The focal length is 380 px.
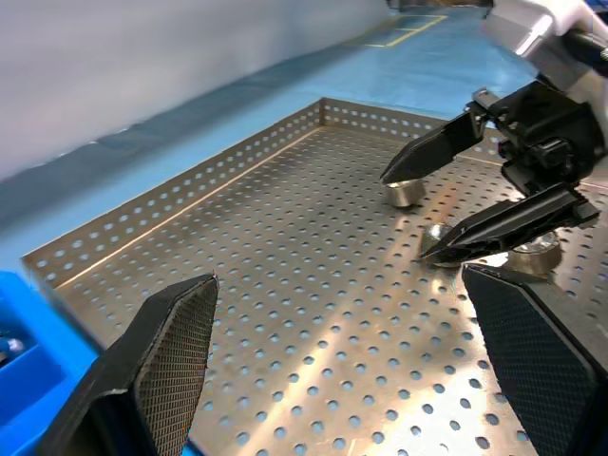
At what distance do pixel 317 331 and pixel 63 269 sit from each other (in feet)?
0.73

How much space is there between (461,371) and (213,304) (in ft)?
0.61

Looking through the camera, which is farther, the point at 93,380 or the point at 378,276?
the point at 378,276

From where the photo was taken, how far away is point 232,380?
23.6 centimetres

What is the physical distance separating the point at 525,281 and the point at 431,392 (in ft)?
0.54

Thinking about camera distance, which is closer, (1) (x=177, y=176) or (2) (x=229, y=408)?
(2) (x=229, y=408)

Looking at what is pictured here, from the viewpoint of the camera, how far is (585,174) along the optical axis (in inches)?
8.13

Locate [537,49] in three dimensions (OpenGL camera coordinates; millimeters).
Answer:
(112, 88, -180)

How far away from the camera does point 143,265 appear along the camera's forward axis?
0.33 m

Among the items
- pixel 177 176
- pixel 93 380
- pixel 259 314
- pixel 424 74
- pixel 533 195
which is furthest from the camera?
pixel 424 74

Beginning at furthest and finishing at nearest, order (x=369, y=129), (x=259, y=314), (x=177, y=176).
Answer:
(x=369, y=129), (x=177, y=176), (x=259, y=314)

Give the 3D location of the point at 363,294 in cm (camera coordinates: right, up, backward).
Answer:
(4.3, -4.7, -28.0)

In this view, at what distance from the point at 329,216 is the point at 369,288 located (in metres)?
0.10

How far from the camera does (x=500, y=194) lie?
36.4 cm

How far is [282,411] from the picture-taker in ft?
0.71

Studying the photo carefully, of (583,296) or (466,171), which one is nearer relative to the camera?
(583,296)

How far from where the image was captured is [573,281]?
0.879 ft

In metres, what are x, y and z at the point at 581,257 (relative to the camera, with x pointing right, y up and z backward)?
(0.213, -0.021, -0.287)

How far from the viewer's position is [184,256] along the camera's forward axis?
33.4 cm

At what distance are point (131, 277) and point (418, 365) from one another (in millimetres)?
236

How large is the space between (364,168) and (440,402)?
0.892 ft

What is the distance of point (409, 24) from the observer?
1004mm

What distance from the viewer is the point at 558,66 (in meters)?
0.19
